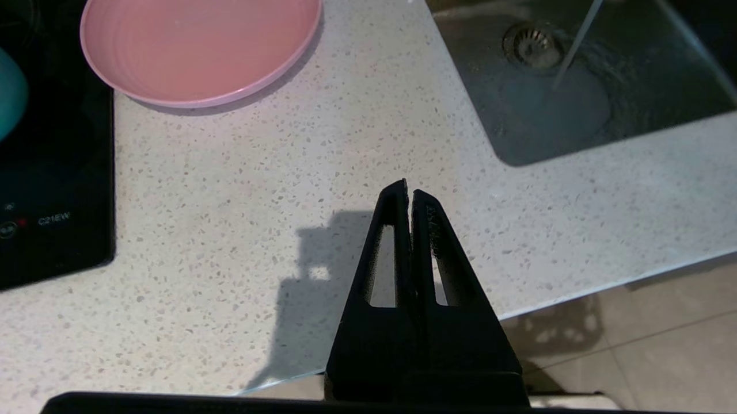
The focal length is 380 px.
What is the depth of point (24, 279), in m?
0.255
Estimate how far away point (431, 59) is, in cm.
32.3
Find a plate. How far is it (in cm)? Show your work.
Location: (198, 48)
Opposite edges: (83, 54), (302, 54)
Span in pixels = 302 - 83 = 219 px
Actual span ≈ 18.0 cm
Distance = focal length · actual span / span in pixels = 380 · 18.0 / 219 = 31.2 cm
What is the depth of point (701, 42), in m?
0.578
